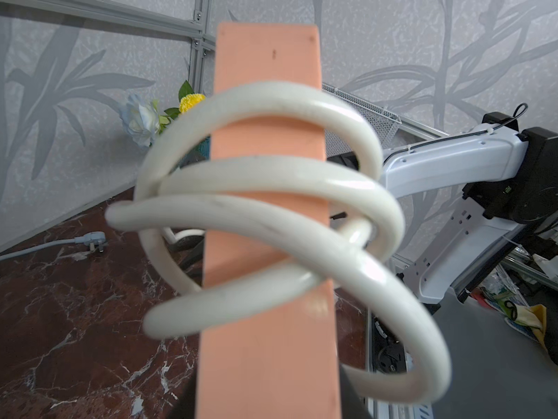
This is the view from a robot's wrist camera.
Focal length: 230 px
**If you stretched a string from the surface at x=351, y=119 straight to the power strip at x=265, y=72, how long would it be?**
2.7 cm.

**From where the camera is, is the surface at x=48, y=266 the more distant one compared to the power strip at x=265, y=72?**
Yes.

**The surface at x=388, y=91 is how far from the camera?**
63.4 cm.

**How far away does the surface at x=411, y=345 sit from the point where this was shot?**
5.8 cm.

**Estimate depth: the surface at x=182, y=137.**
5.8 cm.

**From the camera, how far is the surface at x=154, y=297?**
44.7 cm.

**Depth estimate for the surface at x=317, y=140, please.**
6.1 cm.

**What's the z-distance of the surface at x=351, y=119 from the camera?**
6.0 cm.

